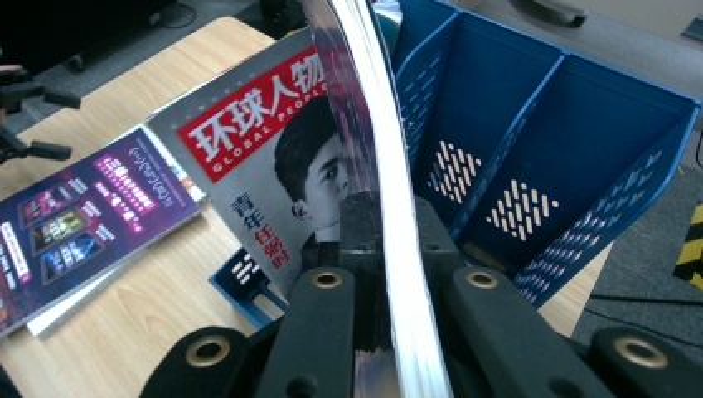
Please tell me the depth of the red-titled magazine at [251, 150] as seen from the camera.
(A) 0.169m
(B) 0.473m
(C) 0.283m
C
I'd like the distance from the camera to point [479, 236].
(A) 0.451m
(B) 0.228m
A
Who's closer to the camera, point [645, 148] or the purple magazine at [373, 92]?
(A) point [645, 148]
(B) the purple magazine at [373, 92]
B
